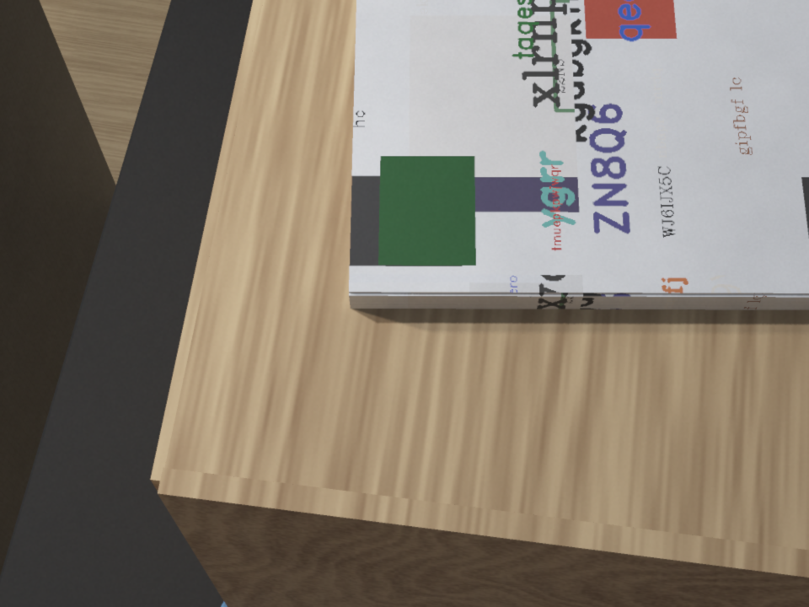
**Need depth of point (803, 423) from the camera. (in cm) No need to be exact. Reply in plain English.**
Point (803, 423) sits about 48 centimetres away.

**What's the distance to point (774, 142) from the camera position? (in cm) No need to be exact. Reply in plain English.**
Somewhere near 51 centimetres.

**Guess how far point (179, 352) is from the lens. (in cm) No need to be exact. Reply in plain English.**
It's 49 centimetres away.

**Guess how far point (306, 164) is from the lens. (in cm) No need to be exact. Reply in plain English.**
I'd say 52 centimetres.

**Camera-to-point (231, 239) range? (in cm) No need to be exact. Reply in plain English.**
About 51 centimetres from the camera.

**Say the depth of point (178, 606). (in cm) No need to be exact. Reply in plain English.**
Point (178, 606) sits about 84 centimetres away.

